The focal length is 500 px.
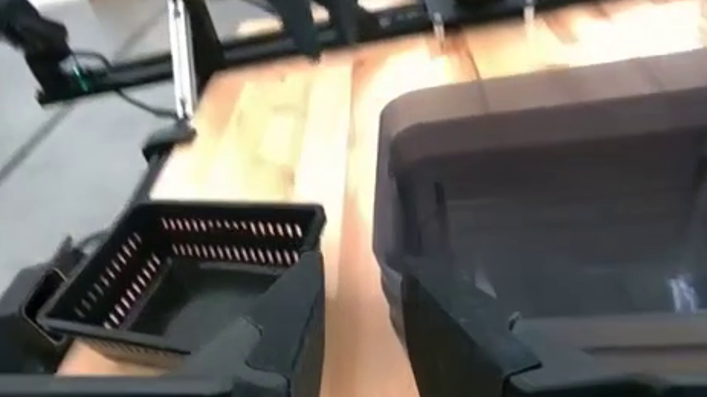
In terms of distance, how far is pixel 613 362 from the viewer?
0.188 meters

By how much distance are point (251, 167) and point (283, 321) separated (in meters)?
0.407

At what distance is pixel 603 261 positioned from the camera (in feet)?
1.027

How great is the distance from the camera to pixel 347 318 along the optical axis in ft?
1.045

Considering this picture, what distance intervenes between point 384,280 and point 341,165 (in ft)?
0.866

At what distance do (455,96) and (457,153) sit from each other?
0.110 ft

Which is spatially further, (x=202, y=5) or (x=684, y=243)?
(x=202, y=5)

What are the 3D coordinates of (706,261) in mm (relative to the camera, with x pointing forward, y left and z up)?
(297, -201, -36)

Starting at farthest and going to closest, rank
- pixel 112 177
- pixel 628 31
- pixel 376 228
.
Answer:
pixel 112 177 → pixel 628 31 → pixel 376 228

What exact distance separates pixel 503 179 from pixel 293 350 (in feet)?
0.827

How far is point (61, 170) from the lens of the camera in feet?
7.450

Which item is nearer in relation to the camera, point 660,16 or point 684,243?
point 684,243

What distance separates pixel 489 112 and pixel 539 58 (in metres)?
0.290

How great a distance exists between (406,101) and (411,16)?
1.276 feet

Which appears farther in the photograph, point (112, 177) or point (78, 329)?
point (112, 177)

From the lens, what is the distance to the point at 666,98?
0.851 feet

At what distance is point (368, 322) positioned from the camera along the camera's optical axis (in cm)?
31.4

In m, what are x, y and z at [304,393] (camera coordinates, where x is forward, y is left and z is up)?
(0.071, 0.007, -0.027)

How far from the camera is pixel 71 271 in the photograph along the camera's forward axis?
1.150 ft

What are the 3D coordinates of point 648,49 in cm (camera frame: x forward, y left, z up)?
(49.7, -28.6, 14.5)

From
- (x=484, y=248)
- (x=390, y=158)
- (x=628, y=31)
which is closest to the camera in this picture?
(x=390, y=158)

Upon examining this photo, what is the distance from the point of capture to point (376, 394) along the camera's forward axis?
0.277 m

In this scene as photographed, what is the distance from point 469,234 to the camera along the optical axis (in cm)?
31.7
